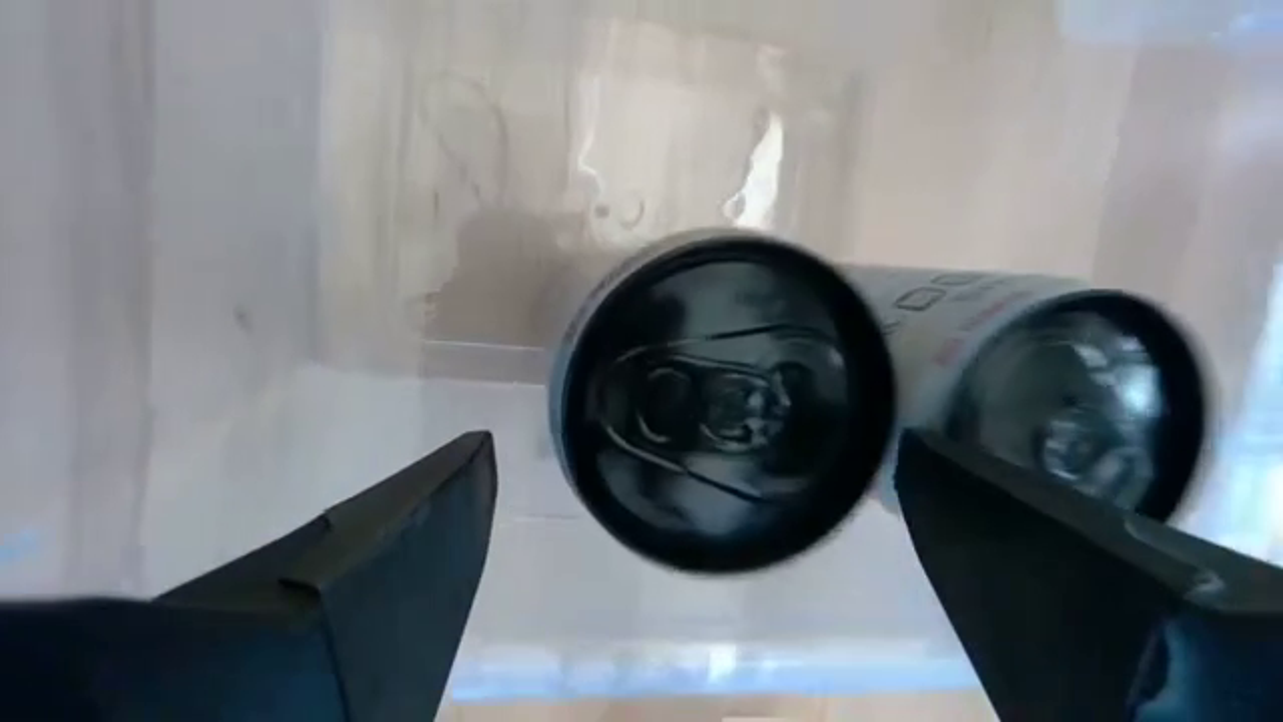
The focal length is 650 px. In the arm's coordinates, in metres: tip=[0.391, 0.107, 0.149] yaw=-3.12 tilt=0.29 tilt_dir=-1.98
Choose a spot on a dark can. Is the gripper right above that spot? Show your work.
Dark can: at (722, 402)
Spot straight below the gripper: (700, 471)
Gap right in the image ≈ 0.002 m
Gap up in the image ≈ 0.013 m
Image right, in the arm's axes = (cos(yaw), sin(yaw)) = (cos(-3.12), sin(-3.12)) = (-1.000, -0.022)
Image up, in the arm's axes = (-sin(yaw), cos(yaw)) = (0.022, -1.000)
Move = gap right × image right + gap up × image up = 0.002 × (-1.000, -0.022) + 0.013 × (0.022, -1.000) = (-0.002, -0.013) m
Goal = tip + move = (0.391, 0.107) + (-0.002, -0.013) = (0.389, 0.094) m
Length of the move = √((-0.002)² + (-0.013)²) = 0.013 m
Lined up (within 0.02 m)? 0.013 < 0.02, so yes
